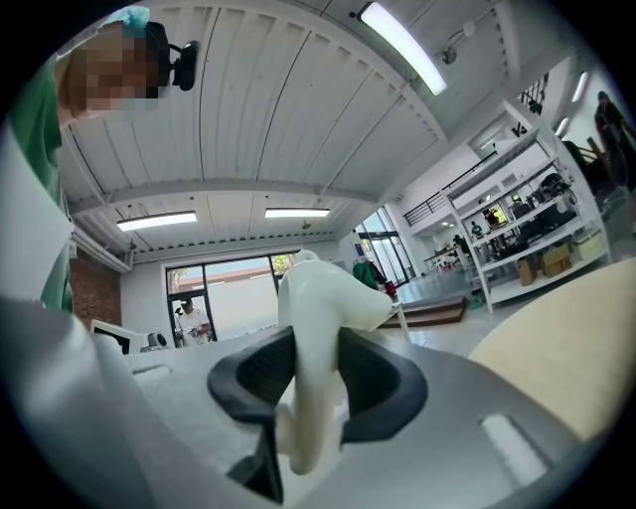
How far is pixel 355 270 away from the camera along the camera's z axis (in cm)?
462.3

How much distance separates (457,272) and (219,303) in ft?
22.02

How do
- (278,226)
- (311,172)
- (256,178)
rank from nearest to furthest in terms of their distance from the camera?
(256,178)
(311,172)
(278,226)

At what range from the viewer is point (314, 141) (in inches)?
63.22

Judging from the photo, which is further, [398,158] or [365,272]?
[365,272]

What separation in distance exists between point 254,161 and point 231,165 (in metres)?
0.30

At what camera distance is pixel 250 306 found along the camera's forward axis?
3.30 meters

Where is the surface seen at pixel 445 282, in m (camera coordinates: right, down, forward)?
(3.527, 0.721, 3.479)

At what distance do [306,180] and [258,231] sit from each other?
1671 mm

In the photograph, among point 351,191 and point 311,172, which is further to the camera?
point 351,191

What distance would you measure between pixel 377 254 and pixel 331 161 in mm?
4346

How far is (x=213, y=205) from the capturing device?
1997 mm

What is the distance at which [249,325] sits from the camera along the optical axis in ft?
10.27

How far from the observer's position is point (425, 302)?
293.9 centimetres

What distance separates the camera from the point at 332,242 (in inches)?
189.36

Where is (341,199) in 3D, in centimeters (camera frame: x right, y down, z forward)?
(39.2, -109.8, 271.2)

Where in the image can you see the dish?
(316, 319)

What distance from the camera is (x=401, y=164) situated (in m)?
2.38
